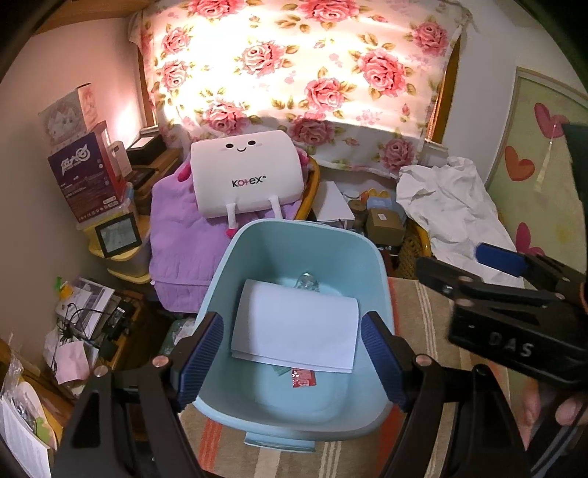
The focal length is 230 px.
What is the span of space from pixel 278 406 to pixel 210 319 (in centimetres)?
30.1

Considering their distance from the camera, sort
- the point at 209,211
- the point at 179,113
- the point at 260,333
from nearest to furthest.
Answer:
the point at 260,333, the point at 209,211, the point at 179,113

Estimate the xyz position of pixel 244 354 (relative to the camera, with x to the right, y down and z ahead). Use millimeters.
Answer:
(-75, 169, 349)

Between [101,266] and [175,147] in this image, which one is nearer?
[101,266]

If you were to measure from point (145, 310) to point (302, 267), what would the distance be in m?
0.625

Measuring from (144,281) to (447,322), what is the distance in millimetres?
1016

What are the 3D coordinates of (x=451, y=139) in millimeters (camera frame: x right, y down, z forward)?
(768, -542, 759)

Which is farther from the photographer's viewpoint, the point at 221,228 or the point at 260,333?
the point at 221,228

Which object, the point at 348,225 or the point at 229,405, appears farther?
the point at 348,225

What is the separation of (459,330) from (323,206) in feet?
2.657

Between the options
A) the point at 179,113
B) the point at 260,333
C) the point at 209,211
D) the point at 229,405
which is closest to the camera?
the point at 229,405

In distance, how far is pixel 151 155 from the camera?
0.888m

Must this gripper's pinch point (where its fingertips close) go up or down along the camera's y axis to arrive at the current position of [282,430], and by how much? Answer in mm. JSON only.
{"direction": "down", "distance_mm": 142}

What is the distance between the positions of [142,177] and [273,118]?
2.079 feet

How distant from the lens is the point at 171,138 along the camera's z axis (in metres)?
0.920

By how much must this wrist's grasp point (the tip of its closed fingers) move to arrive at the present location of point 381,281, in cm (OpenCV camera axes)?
(14.0, 0.8, 19.0)

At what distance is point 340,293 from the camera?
0.471 m

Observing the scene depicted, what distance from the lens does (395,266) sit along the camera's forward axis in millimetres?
946

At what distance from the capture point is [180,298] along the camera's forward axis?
709 millimetres

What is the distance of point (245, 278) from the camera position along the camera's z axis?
1.350ft

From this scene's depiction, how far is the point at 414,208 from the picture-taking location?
70.7 cm

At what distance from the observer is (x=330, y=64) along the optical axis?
64.5 centimetres

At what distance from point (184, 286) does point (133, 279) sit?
313mm

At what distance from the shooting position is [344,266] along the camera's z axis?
17.24 inches

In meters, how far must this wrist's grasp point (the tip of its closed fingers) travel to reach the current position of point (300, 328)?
0.253

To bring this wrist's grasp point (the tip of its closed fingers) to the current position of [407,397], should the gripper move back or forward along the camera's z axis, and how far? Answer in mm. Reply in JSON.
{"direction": "back", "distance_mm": 68}

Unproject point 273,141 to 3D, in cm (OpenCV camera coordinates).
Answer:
(-5.4, -38.7, 70.7)
